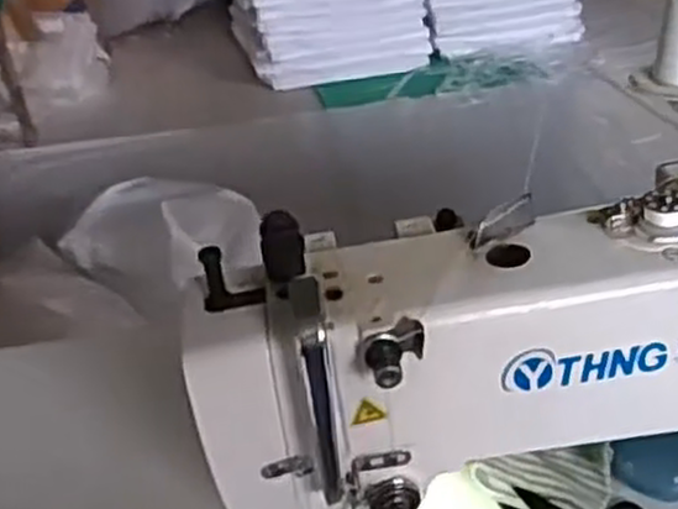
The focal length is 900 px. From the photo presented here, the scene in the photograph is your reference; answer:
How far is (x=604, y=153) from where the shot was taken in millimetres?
2464

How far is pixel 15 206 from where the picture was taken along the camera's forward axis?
271.2 cm

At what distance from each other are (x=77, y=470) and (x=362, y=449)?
1.102 feet

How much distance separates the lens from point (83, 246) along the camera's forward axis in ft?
7.05

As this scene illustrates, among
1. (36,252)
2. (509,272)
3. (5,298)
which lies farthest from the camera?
(36,252)

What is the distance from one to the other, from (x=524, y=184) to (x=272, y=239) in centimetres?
196.1

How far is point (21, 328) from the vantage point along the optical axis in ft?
5.69

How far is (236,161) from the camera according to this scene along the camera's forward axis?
2.81 meters

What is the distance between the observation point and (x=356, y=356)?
42.2cm

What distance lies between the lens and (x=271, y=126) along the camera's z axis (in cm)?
288.8

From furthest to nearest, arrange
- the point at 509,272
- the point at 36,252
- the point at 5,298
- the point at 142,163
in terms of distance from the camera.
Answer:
1. the point at 142,163
2. the point at 36,252
3. the point at 5,298
4. the point at 509,272

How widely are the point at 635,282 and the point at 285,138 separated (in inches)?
97.98

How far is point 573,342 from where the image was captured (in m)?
0.43

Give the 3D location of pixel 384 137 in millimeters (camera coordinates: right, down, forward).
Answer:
(147, -358, 2810)

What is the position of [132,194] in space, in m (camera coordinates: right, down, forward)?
(-0.442, -0.145, 2.255)

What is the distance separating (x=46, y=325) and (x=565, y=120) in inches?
59.34

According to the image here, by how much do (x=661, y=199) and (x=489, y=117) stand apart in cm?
242.2

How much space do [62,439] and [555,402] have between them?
411 mm

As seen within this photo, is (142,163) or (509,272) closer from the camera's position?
(509,272)

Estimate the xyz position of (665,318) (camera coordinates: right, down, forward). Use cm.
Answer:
(15.9, 3.3, 42.8)

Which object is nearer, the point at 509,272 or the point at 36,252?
the point at 509,272

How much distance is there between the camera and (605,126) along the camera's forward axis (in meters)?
2.60

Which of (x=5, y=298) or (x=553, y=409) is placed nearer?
(x=553, y=409)
